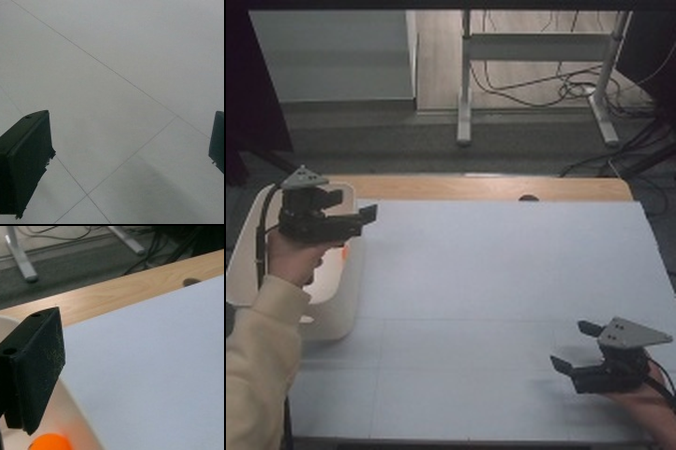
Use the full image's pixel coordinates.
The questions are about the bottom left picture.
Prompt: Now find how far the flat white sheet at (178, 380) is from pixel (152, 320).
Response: The distance is about 11.7 cm.

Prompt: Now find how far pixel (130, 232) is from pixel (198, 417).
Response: The distance is about 203.0 cm.

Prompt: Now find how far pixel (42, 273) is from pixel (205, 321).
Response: The distance is about 139.6 cm.

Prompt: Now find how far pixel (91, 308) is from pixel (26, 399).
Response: The distance is about 38.0 cm.

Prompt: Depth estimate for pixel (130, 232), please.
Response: 207.9 cm from the camera.

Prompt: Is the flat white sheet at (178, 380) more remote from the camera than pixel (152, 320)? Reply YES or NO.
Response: NO

